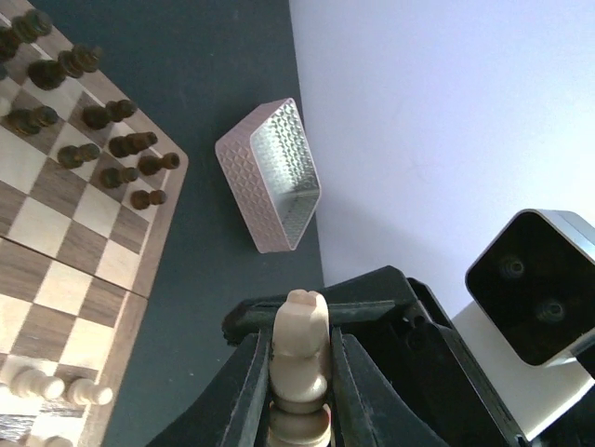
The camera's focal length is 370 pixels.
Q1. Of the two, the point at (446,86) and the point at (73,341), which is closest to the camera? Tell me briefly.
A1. The point at (73,341) is closer to the camera.

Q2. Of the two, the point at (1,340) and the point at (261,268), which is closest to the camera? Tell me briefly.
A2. The point at (1,340) is closer to the camera.

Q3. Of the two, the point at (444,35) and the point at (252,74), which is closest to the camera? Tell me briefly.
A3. The point at (252,74) is closer to the camera.

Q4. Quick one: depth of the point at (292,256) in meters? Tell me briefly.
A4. 0.624 metres from the camera.

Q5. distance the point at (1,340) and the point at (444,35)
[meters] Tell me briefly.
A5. Best guess: 0.751 metres.

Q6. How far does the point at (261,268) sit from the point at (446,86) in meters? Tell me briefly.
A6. About 0.477 metres, straight-line.

